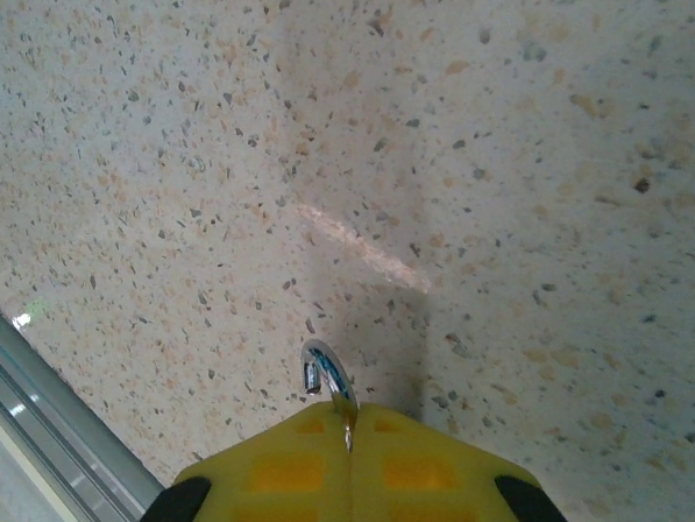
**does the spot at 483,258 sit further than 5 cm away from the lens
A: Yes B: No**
A

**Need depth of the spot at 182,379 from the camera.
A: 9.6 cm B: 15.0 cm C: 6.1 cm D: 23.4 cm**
B

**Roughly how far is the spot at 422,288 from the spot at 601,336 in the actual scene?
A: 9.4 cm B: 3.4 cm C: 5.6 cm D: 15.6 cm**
B

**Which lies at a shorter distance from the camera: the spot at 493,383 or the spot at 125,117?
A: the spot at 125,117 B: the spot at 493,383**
B

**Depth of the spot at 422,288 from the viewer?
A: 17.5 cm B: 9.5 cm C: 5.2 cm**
B

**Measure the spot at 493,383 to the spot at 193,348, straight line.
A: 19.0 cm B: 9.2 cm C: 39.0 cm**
B

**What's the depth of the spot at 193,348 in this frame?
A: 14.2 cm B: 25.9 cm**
A

